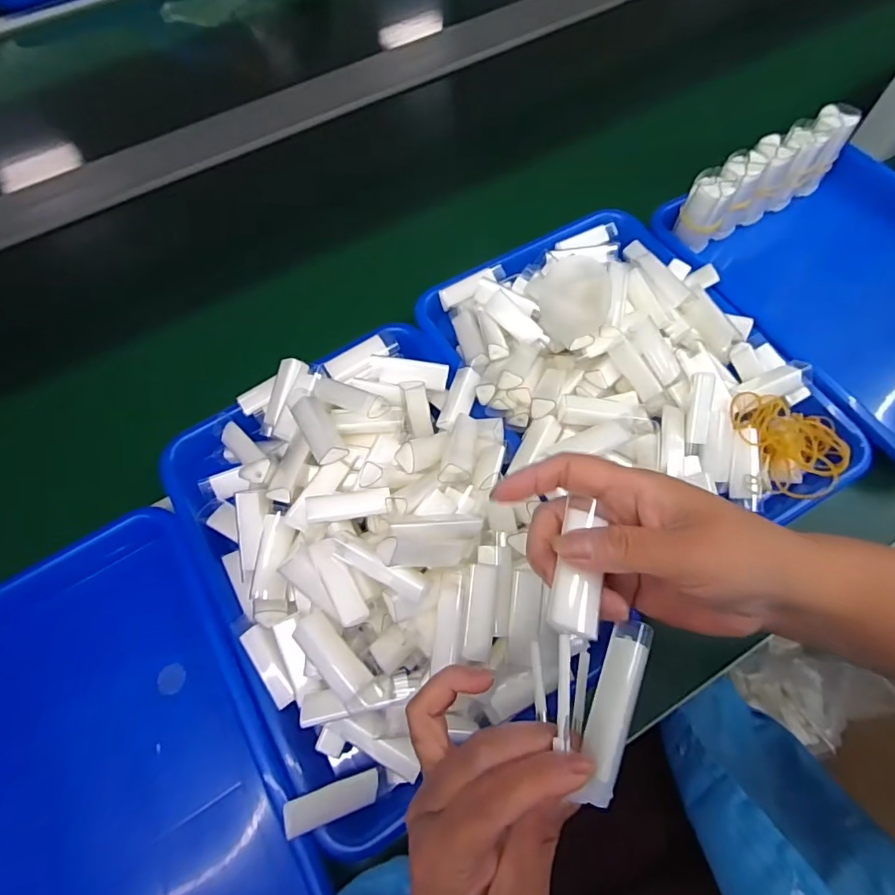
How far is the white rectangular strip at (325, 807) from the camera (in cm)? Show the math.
Edges: (284, 823), (379, 782)
Physical size ≈ 6.2 cm
Apparent size = √((379 − 284)² + (823 − 782)²) = 103 px
Focal length ≈ 490 px
Depth = focal length × physical size / apparent size = 490 × 6.2 / 103 = 29.5 cm
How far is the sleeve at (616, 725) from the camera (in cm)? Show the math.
Edges: (634, 621), (587, 804)
Physical size ≈ 8.0 cm
Apparent size = √((634 − 587)² + (804 − 621)²) = 189 px
Depth = focal length × physical size / apparent size = 490 × 8.0 / 189 = 20.7 cm
